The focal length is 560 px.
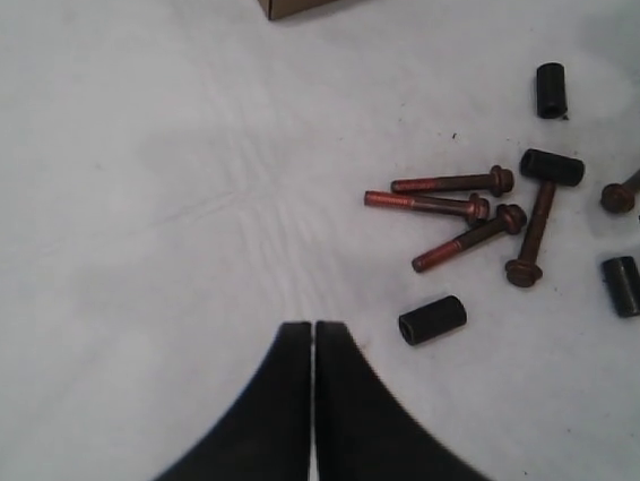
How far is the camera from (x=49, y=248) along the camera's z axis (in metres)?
0.298

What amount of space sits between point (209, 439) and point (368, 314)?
237 millimetres

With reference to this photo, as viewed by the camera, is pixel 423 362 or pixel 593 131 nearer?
pixel 423 362

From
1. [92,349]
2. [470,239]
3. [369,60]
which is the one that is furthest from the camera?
[369,60]

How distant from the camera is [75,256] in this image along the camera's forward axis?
0.980 feet

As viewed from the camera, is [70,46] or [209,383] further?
[70,46]

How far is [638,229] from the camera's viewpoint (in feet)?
1.134

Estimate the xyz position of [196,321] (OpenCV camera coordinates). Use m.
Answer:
(-0.065, 0.043, 0.296)

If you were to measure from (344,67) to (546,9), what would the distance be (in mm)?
158

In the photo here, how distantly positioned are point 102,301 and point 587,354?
264 millimetres

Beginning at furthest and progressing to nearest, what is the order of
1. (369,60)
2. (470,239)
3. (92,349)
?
(369,60), (470,239), (92,349)

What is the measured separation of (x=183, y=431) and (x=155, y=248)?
96mm

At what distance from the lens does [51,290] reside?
292 mm

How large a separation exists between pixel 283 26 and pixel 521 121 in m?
0.167

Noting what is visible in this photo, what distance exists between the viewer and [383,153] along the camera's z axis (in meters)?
0.341

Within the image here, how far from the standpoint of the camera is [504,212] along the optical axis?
0.326 m

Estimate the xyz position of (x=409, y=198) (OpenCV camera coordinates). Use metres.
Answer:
(0.053, -0.025, 0.327)

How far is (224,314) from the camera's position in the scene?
0.981ft

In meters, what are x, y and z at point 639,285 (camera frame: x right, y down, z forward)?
(0.177, 0.025, 0.318)

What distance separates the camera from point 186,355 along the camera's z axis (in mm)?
290

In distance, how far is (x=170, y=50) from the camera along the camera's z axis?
345 mm

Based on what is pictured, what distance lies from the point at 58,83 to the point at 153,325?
15.8 centimetres

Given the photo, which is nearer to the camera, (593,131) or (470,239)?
(470,239)
